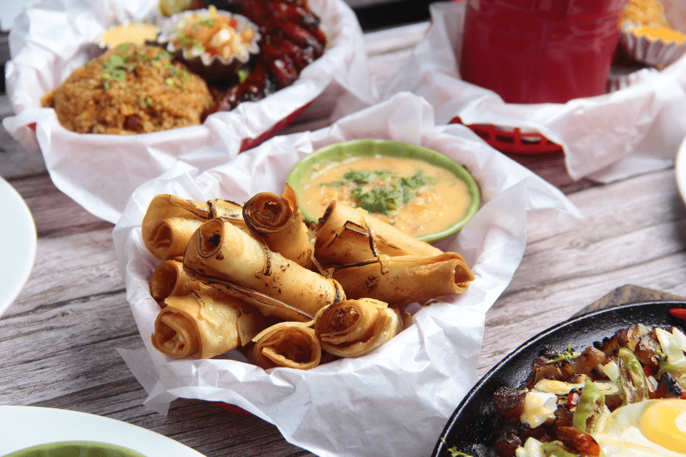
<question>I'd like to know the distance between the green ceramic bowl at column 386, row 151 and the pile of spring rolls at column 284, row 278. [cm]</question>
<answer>18 cm</answer>
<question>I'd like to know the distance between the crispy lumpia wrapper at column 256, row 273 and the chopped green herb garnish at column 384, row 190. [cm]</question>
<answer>14 cm</answer>
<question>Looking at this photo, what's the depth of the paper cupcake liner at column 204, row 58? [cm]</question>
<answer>60 cm</answer>
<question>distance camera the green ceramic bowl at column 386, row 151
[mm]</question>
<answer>539 mm</answer>
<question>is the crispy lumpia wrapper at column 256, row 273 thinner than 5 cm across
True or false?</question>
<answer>true</answer>
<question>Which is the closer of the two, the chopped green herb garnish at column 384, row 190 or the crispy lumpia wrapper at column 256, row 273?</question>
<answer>the crispy lumpia wrapper</answer>
